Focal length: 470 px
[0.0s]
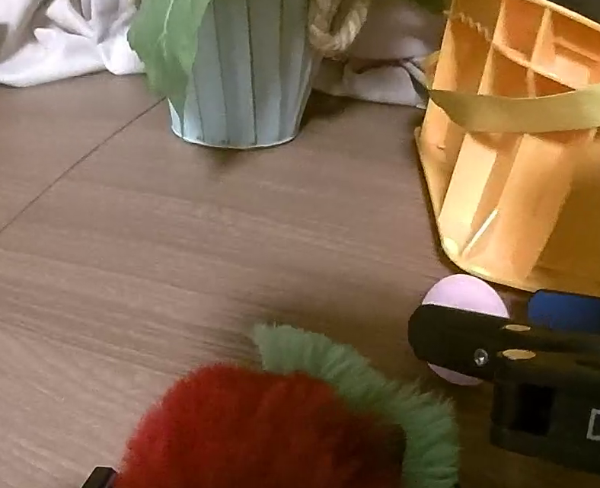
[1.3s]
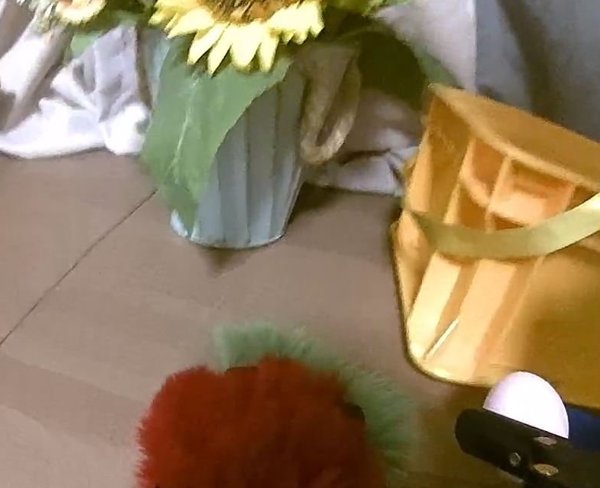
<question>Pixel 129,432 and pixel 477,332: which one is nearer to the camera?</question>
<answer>Pixel 129,432</answer>
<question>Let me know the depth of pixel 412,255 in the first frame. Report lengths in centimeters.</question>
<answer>23.7 centimetres</answer>
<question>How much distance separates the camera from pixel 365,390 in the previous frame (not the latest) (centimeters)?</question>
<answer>9.9 centimetres</answer>
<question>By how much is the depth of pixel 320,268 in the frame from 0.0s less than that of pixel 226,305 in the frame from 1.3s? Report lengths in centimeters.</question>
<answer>7.0 centimetres</answer>
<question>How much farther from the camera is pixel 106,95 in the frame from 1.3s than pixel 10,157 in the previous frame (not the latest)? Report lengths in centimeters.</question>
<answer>19.1 centimetres</answer>
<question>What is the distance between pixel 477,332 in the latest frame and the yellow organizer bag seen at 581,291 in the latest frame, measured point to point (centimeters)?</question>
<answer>6.4 centimetres</answer>
